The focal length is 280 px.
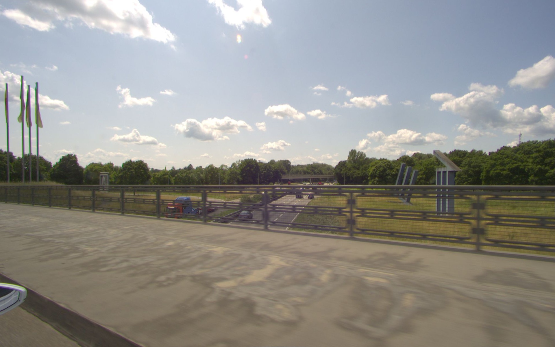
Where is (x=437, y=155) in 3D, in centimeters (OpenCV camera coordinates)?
(3581, -496, 6352)

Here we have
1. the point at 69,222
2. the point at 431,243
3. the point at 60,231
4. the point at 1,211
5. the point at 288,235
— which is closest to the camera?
the point at 60,231

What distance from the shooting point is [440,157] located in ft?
204

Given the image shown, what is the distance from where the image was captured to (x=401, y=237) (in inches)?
1492

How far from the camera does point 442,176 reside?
2391 inches

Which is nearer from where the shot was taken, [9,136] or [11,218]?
[11,218]

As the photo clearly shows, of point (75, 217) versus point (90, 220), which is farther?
point (75, 217)

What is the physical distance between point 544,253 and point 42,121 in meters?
76.7

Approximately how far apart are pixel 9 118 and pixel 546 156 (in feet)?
417

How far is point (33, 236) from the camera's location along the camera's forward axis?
644 cm

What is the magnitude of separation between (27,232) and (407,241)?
36.6 m

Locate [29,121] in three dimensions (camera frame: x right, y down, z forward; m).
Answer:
(-50.49, -11.22, 57.66)

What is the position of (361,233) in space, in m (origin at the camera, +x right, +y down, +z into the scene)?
(11.27, 7.05, 38.12)

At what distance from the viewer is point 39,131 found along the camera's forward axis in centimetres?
5479

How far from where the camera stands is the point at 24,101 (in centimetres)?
5220

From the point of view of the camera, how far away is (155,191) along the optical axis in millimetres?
9643

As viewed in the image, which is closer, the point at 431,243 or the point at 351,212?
the point at 351,212

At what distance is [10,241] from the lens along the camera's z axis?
6001 millimetres

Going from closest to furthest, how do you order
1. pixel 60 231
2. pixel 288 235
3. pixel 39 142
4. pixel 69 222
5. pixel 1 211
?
pixel 60 231, pixel 69 222, pixel 1 211, pixel 288 235, pixel 39 142

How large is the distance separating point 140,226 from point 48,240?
1974mm

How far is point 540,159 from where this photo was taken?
253ft

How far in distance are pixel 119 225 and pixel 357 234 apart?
35119 mm

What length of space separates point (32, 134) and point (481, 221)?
74.4m
